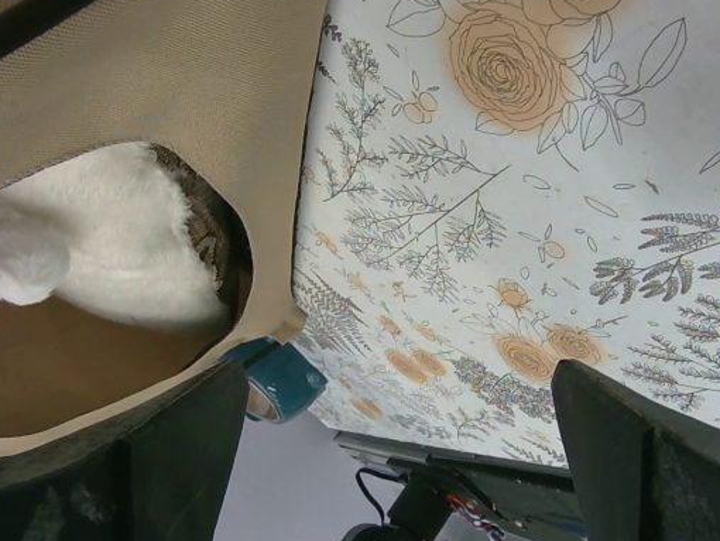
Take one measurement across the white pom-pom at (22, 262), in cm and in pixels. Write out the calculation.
Actual size ~ 3.6 cm
Edges: (19, 229), (28, 304)
Apparent size = sqrt((28 - 19)**2 + (304 - 229)**2) = 76 px
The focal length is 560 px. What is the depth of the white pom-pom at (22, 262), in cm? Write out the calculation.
Depth = focal length * actual size / apparent size = 560 * 3.6 / 76 = 26.5 cm
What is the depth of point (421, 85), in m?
0.199
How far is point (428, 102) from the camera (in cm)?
20.3
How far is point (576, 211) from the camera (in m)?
0.198
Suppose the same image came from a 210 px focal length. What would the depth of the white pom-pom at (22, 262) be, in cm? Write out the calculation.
Depth = focal length * actual size / apparent size = 210 * 3.6 / 76 = 9.9 cm
